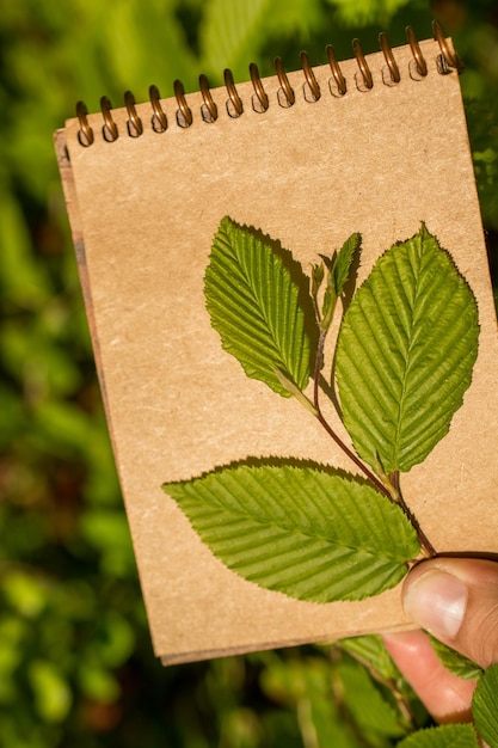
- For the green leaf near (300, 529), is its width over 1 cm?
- yes
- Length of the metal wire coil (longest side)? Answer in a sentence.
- The overall length of the metal wire coil works out to 10 cm.
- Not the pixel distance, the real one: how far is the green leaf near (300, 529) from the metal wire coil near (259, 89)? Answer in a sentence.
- The green leaf near (300, 529) and the metal wire coil near (259, 89) sit about 11 cm from each other.
